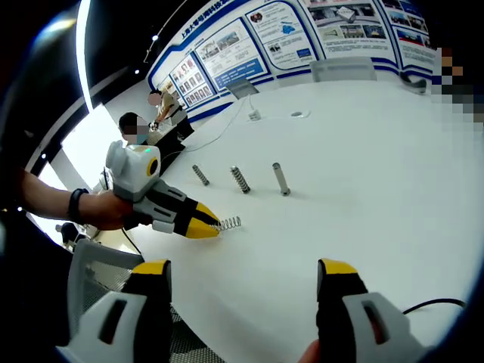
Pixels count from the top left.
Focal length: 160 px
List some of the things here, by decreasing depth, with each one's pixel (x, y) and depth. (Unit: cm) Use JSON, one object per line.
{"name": "gray chair", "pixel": [240, 88], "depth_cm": 184.1}
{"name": "white power adapter", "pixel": [254, 116], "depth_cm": 55.2}
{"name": "metal bolt", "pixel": [285, 190], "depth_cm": 24.8}

